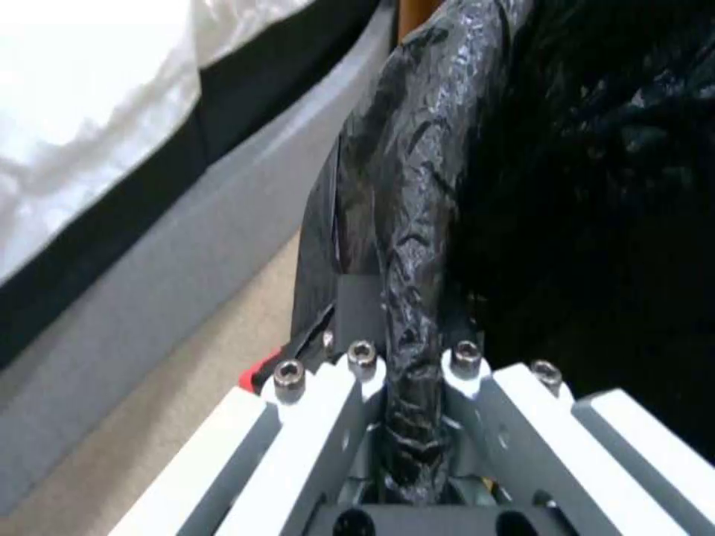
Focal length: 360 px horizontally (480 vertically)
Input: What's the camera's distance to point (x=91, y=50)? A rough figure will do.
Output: roughly 33 centimetres
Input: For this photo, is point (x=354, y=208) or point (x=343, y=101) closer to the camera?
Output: point (x=354, y=208)
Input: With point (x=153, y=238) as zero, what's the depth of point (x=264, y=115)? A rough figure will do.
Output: roughly 13 centimetres
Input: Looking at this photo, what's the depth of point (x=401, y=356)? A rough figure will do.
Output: roughly 9 centimetres
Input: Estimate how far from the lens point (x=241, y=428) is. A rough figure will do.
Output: roughly 8 centimetres
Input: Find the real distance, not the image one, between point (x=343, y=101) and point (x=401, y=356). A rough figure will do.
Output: roughly 76 centimetres
